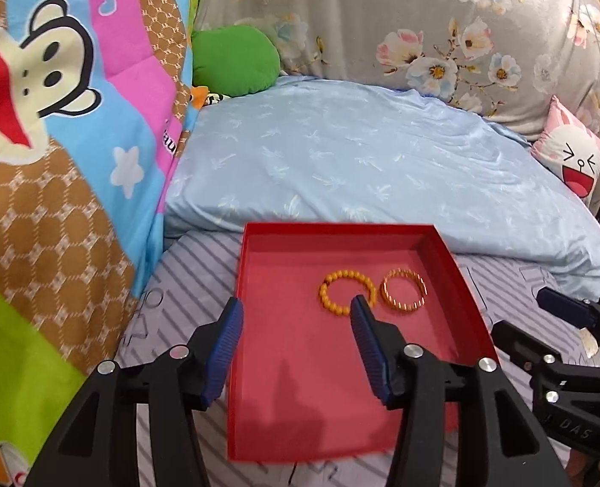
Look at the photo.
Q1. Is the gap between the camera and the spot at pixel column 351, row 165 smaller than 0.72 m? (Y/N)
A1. Y

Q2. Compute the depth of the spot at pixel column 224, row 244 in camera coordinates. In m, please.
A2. That's 0.329 m.

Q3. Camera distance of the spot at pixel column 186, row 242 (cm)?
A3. Roughly 33.0 cm from the viewpoint.

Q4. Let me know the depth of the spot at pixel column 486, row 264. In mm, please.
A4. Maybe 328 mm.

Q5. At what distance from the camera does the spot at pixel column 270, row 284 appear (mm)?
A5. 290 mm.

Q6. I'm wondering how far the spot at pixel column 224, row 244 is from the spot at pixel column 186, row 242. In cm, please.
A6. ~5.5 cm

